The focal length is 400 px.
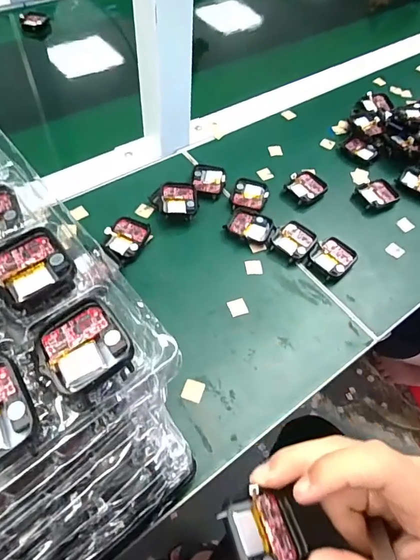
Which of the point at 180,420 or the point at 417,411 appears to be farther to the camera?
the point at 417,411

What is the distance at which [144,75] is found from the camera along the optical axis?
1.327 ft

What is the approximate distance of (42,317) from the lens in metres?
0.192

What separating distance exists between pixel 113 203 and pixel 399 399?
1.008m

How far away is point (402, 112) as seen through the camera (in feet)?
1.633

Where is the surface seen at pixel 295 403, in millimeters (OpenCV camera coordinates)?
(66, 95, 306)

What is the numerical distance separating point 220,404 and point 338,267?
6.85 inches

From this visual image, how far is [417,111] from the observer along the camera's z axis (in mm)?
493

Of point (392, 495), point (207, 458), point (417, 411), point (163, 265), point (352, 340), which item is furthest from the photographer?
point (417, 411)

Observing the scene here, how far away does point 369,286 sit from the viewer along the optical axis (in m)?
0.385

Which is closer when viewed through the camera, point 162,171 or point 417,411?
point 162,171

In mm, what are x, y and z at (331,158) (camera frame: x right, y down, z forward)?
(148, -147, 481)

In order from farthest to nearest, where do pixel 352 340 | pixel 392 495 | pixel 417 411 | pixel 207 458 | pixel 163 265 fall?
1. pixel 417 411
2. pixel 163 265
3. pixel 352 340
4. pixel 207 458
5. pixel 392 495

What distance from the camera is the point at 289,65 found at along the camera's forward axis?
185.9 centimetres

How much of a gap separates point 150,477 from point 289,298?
0.197 m

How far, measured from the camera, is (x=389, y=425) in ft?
3.414

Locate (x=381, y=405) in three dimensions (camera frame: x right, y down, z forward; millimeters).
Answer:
(462, 338, 1067)

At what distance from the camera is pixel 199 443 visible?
29.3 centimetres

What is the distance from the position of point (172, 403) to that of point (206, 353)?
0.162ft

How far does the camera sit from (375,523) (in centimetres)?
22.2

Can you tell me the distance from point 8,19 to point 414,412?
1267mm

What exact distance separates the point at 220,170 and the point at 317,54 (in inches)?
66.60
